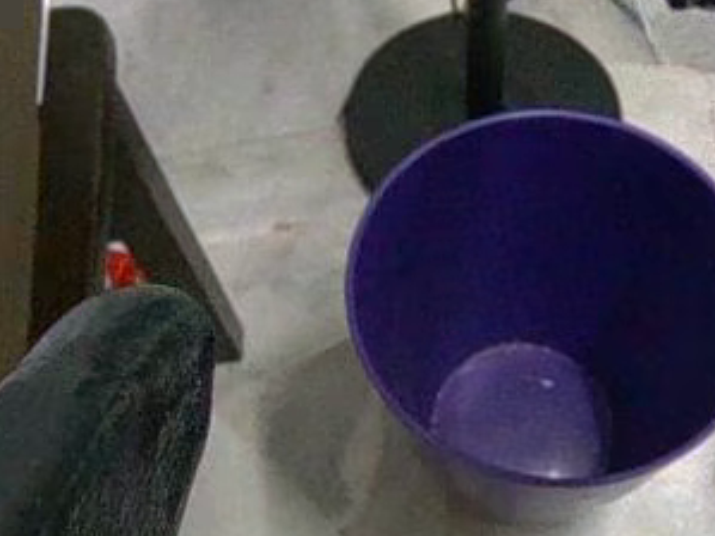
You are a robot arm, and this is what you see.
The distance between the camera and the spot at pixel 269,216 comes out to 965 mm.
The spot at pixel 369,269 sits 656 mm from the camera.
The spot at pixel 682,46 is at a depth of 1028 mm.
The distance from the camera to the spot at pixel 206,139 is 1005 mm.
The spot at pixel 651,113 sits 991 mm from the camera.
By my estimate, the spot at pixel 527,63 is 1002 mm from the camera.
